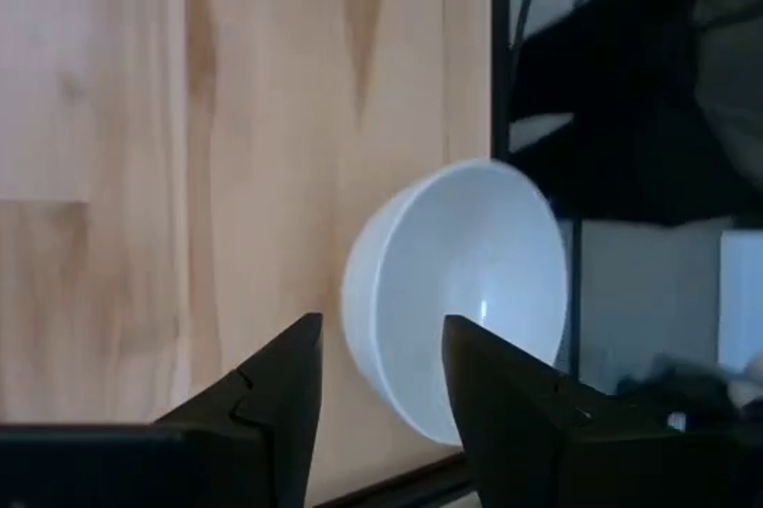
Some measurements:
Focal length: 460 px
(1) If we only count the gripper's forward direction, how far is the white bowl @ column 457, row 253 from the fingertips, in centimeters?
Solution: Roughly 18.5 centimeters ahead of the tips.
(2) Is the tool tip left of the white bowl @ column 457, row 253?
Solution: Yes
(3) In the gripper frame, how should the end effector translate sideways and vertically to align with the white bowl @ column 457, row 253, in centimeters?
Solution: Shift 5.9 centimeters to the right and 4.3 centimeters down.
